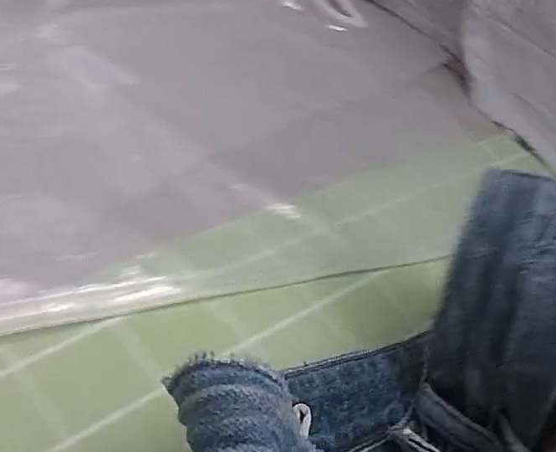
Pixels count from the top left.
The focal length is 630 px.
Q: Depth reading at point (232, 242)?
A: 313 millimeters
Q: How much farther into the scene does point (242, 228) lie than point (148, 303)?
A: 56 millimeters
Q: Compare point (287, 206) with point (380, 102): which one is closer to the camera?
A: point (287, 206)
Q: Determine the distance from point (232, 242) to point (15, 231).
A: 107 millimeters
